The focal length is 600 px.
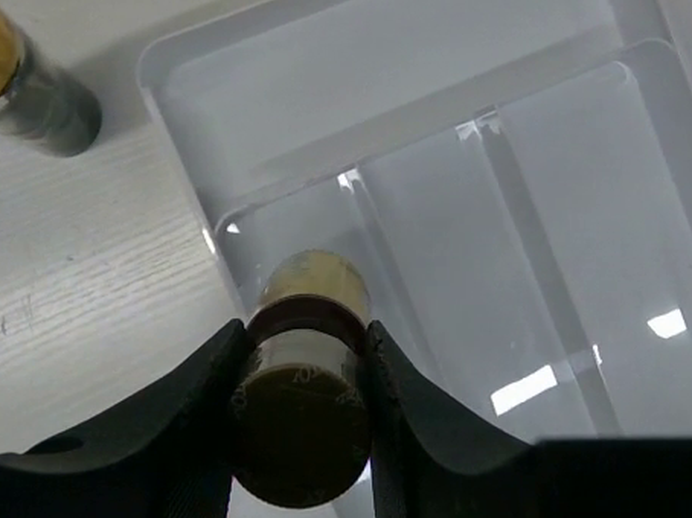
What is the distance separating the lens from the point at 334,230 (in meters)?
0.330

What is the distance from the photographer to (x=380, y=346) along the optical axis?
0.123 m

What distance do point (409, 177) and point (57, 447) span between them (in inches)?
11.11

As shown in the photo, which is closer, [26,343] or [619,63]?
[26,343]

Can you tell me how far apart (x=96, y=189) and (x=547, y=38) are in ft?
0.874

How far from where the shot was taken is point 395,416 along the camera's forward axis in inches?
3.46

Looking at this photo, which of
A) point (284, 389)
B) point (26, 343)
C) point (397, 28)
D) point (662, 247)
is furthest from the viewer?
point (662, 247)

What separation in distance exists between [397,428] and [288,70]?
27.5 centimetres

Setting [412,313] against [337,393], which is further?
[412,313]

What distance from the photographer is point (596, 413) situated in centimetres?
35.6

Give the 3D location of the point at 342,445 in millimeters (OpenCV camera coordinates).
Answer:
(-1, 35, 111)

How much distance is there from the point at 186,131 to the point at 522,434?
0.255 m

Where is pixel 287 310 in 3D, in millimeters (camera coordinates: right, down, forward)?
(-14, 13, 147)

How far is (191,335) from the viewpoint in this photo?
1.059 ft

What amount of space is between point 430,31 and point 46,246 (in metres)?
0.240

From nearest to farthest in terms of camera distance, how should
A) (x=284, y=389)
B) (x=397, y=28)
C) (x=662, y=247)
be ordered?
(x=284, y=389), (x=397, y=28), (x=662, y=247)

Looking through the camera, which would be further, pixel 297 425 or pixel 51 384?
pixel 51 384

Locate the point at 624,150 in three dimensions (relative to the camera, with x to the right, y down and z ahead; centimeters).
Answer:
(16.3, -6.4, 35.5)

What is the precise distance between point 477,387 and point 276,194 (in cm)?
15.8

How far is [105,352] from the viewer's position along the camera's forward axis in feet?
1.036

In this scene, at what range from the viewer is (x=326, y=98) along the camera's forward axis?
1.078ft

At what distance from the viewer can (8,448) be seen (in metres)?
0.309

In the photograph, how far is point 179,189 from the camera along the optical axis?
1.049 ft
